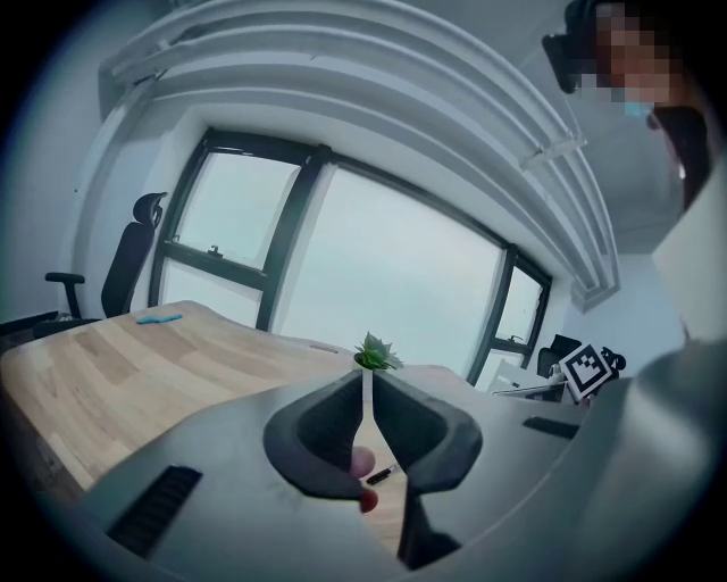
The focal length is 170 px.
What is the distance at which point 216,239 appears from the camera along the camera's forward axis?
0.857 m

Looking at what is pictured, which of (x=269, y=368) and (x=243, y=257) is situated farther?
(x=243, y=257)

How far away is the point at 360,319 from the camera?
1.094m

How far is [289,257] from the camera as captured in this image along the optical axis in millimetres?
924

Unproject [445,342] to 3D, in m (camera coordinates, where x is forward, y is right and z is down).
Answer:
(1.250, 0.631, 0.425)

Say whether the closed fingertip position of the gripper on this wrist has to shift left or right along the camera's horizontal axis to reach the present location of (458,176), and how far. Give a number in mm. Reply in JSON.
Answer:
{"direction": "right", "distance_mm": 508}

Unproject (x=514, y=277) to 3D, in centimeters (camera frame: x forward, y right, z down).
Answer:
(132.0, 139.4, -10.5)

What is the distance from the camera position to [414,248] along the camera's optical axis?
112.6 cm

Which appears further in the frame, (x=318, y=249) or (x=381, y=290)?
(x=381, y=290)

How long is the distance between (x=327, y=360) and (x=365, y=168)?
1104 mm

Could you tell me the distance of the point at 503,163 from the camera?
0.744m

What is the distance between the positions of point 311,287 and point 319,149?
0.856m

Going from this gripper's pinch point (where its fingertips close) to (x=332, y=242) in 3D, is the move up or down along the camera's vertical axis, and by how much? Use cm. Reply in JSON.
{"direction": "up", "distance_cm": 33.9}

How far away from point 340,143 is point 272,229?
0.648 meters

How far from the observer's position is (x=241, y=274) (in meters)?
0.873

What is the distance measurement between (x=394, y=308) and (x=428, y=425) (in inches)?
42.88

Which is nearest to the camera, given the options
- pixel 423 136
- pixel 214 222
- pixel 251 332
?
pixel 251 332

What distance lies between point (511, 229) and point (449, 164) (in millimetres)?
734

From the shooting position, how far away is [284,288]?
97.6cm

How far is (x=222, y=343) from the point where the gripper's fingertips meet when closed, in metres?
0.579

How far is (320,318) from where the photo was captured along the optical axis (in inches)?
41.20

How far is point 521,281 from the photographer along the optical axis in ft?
4.449

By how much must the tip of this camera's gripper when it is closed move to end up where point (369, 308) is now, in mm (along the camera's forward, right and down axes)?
(990, 17, 73)

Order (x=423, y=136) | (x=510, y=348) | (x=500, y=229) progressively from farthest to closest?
(x=510, y=348) → (x=500, y=229) → (x=423, y=136)

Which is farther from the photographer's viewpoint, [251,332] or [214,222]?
[214,222]

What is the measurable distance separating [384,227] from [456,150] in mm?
654

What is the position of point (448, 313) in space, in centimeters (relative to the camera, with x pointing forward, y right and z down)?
(122.8, 62.6, 18.4)
